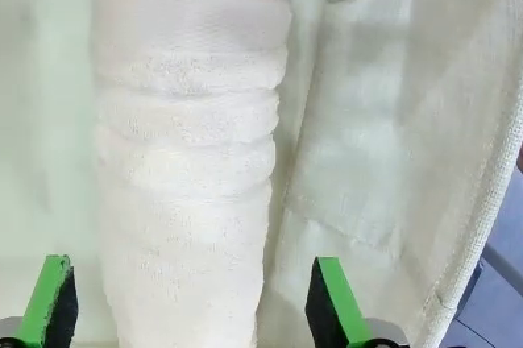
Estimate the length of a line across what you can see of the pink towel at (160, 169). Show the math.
Actual span ≈ 7.0 cm
Endpoints: (96, 168), (272, 173)
Span in the image = √((272 - 96)² + (173 - 168)²) = 176 px
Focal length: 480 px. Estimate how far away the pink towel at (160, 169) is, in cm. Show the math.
Distance from the camera = focal length × actual span / span in the image = 480 × 7.0 / 176 = 19.1 cm
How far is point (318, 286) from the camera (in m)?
0.129
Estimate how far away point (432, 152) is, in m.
0.178
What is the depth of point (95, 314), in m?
0.271
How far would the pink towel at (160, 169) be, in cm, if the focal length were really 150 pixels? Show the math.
Distance from the camera = focal length × actual span / span in the image = 150 × 7.0 / 176 = 6.0 cm
